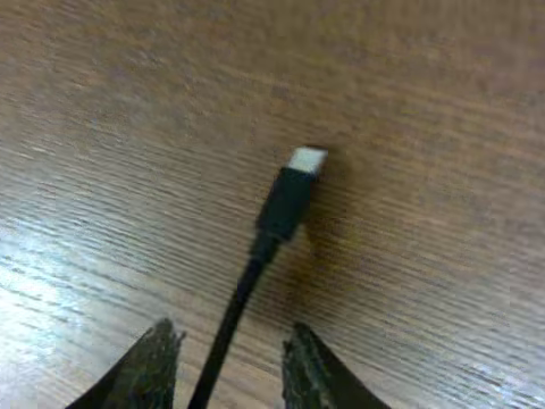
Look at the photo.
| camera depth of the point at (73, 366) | 125 mm. |
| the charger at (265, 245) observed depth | 103 mm. |
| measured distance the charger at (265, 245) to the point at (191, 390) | 56 mm. |
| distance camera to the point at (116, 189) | 114 mm. |
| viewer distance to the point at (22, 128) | 118 mm. |
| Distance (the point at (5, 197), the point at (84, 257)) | 39 mm. |
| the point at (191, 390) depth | 117 mm. |
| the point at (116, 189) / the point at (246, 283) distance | 51 mm. |
